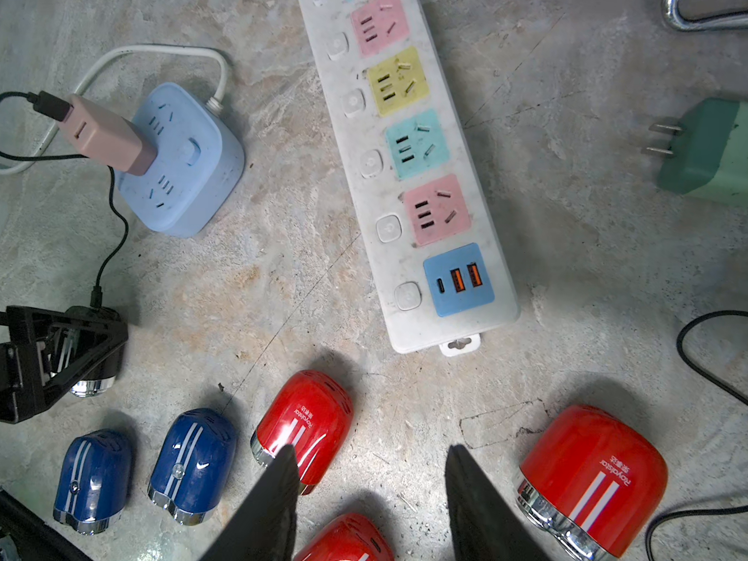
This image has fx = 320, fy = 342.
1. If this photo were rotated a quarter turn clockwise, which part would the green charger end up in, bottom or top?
bottom
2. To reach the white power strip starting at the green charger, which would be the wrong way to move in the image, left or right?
right
